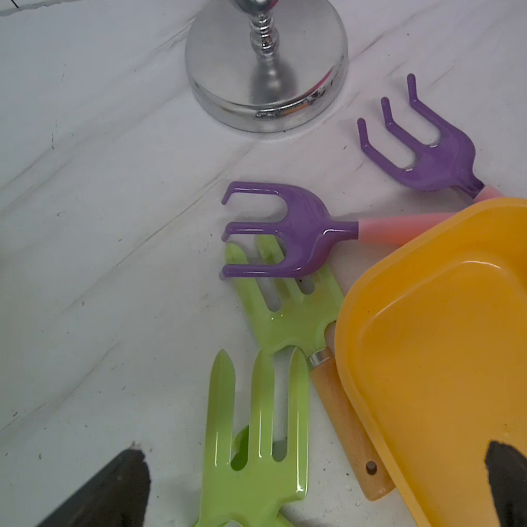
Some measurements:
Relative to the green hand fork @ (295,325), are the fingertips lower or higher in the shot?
lower
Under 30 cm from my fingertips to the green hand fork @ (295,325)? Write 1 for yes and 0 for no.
1
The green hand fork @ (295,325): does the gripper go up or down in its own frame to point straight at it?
down
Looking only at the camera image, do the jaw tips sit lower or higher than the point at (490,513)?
higher
